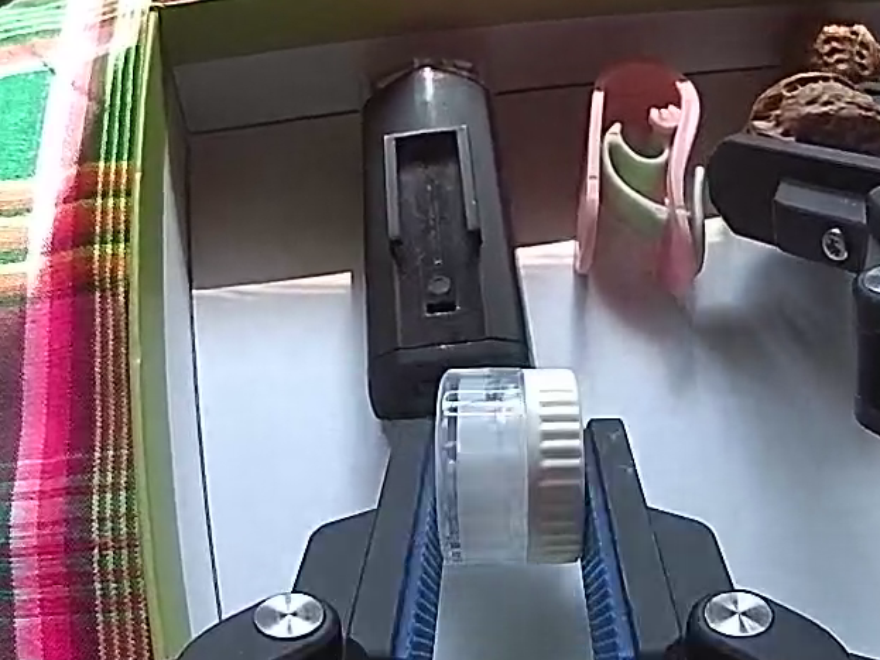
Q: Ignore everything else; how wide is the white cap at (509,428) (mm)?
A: Roughly 18 mm.
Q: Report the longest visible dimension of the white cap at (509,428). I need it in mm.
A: Roughly 26 mm.
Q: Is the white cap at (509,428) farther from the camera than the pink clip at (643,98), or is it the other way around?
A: The pink clip.
